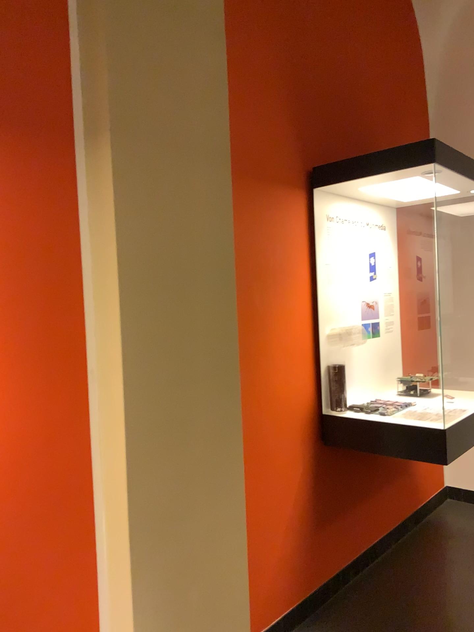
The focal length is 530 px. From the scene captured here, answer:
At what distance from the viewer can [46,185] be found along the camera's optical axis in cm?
151

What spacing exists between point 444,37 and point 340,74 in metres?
1.37

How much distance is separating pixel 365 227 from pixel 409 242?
0.41 metres

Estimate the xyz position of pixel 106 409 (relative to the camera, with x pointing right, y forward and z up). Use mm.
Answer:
(-391, 1586, -303)

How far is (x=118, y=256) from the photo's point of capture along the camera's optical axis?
1.56 meters

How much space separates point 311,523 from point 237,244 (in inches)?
53.2

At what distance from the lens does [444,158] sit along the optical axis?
2.19 meters

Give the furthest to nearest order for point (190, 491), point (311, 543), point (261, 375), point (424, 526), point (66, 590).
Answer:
1. point (424, 526)
2. point (311, 543)
3. point (261, 375)
4. point (190, 491)
5. point (66, 590)

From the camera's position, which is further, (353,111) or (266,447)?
(353,111)

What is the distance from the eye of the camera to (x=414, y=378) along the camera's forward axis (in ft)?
9.53

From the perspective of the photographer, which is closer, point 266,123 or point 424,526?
point 266,123

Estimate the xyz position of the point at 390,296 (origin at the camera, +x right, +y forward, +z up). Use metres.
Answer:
(0.91, 3.11, 0.08)

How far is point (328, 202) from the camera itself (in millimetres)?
2604

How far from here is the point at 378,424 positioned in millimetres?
2318

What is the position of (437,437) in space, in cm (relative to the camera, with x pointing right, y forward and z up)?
(83, 219, -53)

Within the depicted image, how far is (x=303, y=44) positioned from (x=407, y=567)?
8.86 feet

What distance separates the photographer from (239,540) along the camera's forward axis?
6.27 ft

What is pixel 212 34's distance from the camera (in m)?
1.89

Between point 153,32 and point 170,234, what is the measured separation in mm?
629

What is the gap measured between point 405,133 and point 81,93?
94.1 inches

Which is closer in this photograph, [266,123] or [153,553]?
[153,553]

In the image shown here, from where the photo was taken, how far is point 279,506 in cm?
227

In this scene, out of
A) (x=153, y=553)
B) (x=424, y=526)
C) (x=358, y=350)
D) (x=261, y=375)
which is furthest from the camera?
(x=424, y=526)
